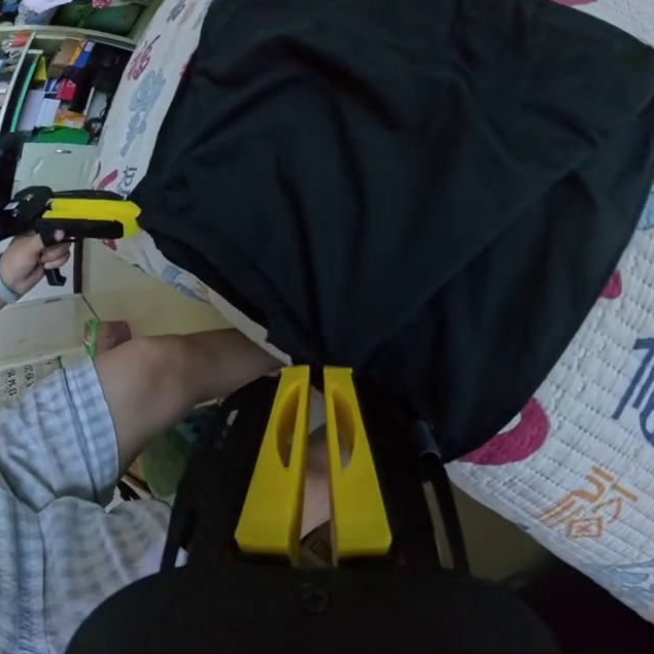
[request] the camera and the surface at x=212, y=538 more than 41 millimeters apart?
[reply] yes
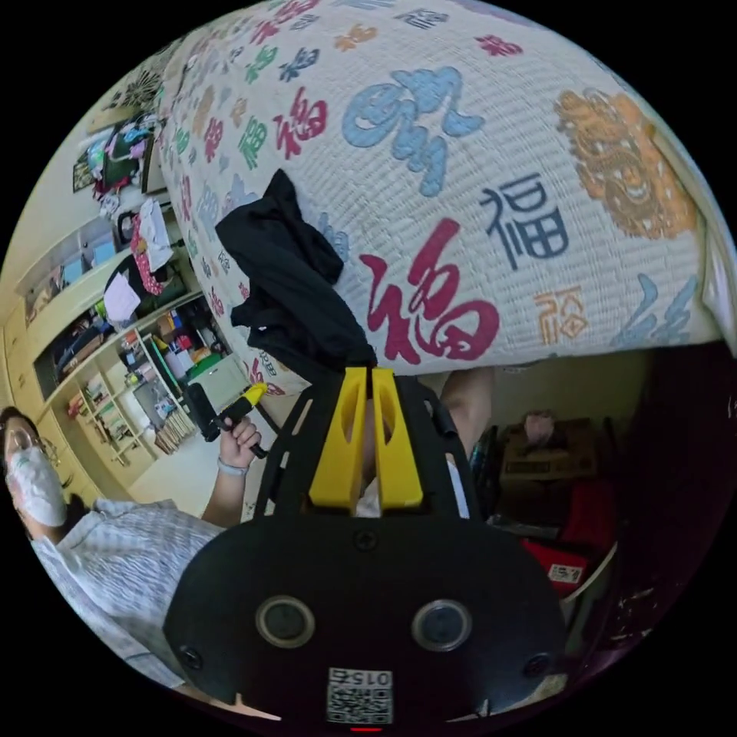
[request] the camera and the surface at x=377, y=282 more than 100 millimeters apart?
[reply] yes
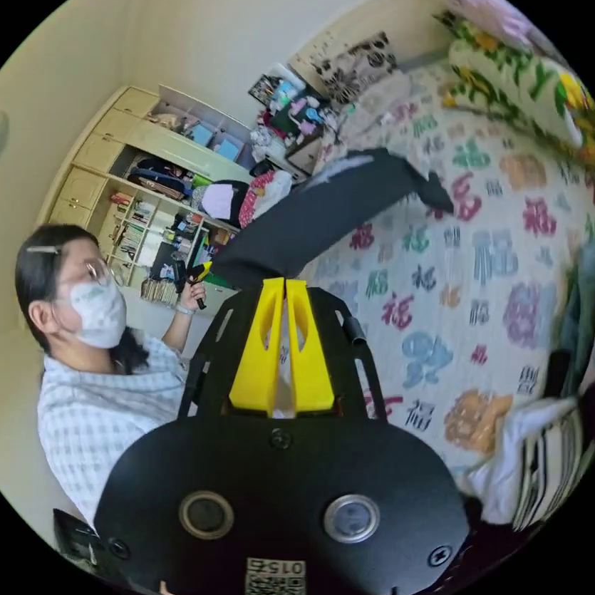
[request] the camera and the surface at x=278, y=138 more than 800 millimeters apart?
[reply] yes
